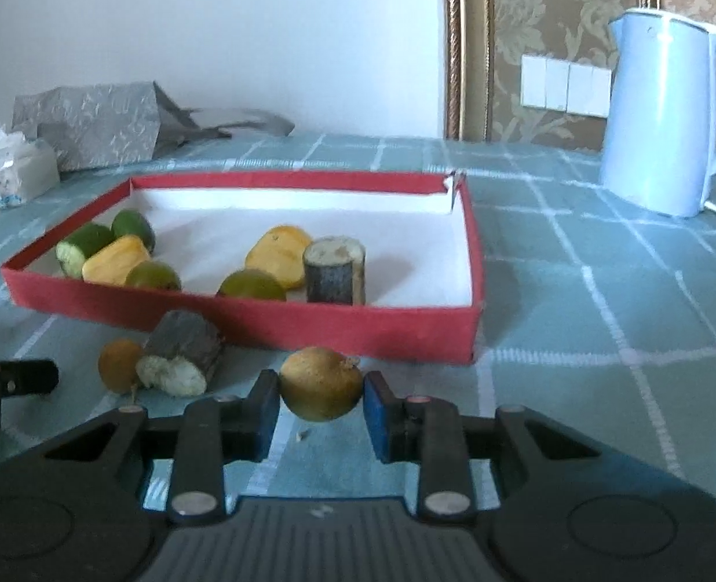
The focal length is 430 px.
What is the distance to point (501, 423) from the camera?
0.084m

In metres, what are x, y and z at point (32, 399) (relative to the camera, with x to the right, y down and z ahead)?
(-0.171, 0.060, 0.177)

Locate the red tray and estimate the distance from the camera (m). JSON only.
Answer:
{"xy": [368, 329], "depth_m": 0.203}

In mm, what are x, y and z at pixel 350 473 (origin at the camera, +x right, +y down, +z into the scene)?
(-2, 72, 159)

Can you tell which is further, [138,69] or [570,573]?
[138,69]

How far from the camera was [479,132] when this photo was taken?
684mm

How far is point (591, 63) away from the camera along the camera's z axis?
59.8 centimetres

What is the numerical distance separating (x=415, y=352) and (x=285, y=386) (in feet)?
0.292

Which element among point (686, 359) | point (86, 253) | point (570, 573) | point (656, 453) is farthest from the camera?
point (86, 253)

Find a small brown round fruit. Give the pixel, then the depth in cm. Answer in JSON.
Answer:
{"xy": [321, 383], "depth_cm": 13.5}

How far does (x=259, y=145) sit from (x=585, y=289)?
48.9 cm

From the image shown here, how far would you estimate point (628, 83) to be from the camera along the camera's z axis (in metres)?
0.393

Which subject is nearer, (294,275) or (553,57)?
(294,275)

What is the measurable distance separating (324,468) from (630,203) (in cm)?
45.6

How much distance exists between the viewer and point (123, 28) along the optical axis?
0.709 meters

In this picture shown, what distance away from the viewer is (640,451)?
6.18 inches

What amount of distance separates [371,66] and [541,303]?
0.646 m

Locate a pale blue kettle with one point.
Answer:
[675,110]

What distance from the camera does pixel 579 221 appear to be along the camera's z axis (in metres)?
0.372

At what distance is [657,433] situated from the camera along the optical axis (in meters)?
0.164
